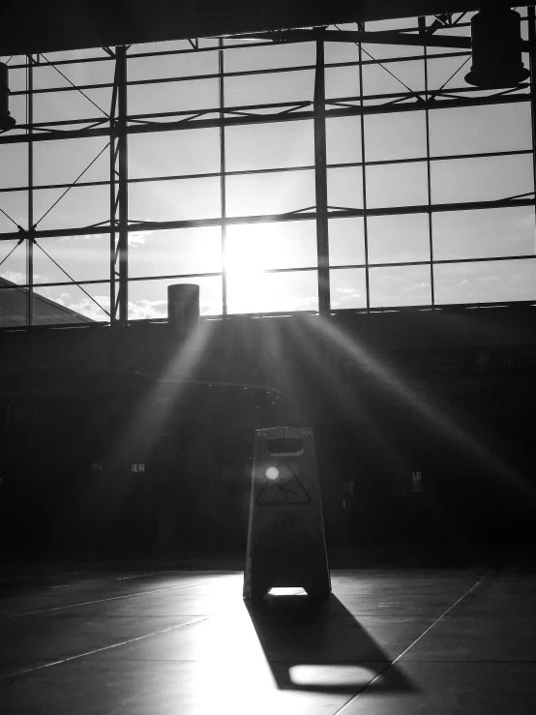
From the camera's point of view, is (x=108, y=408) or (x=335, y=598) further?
(x=108, y=408)

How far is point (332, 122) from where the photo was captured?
24.9m

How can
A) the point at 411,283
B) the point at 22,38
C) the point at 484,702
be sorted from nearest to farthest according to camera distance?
1. the point at 484,702
2. the point at 22,38
3. the point at 411,283

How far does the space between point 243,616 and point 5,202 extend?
19906mm

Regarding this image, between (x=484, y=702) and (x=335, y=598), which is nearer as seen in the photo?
(x=484, y=702)

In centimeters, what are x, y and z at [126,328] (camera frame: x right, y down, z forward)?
(-366, -75, 2505)

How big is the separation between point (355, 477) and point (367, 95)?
31.9 feet

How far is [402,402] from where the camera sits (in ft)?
76.9

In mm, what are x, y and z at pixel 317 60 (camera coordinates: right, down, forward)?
(1276, -7607, 24859)

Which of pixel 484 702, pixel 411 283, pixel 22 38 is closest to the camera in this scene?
pixel 484 702

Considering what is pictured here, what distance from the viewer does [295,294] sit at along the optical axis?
957 inches

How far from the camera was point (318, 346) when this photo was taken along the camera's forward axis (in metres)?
24.0

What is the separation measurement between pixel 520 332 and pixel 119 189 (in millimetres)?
10904

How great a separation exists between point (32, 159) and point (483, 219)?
12.0m

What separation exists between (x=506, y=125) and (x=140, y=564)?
559 inches

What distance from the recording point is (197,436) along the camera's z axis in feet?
80.8

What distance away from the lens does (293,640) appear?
21.6 ft

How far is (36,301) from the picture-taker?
2589cm

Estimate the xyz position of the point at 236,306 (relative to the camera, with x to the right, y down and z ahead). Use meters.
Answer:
(-0.79, -1.29, 24.48)

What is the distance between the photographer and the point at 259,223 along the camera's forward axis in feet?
81.3

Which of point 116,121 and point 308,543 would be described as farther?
point 116,121

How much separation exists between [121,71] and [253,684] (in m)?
23.2

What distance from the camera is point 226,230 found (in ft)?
81.9
